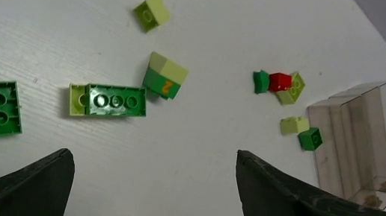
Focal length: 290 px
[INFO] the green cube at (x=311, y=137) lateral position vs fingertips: Right: 26 cm
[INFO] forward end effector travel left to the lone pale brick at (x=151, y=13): 22 cm
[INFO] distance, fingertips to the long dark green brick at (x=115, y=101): 17 cm
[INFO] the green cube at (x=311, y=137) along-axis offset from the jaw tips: 22 cm
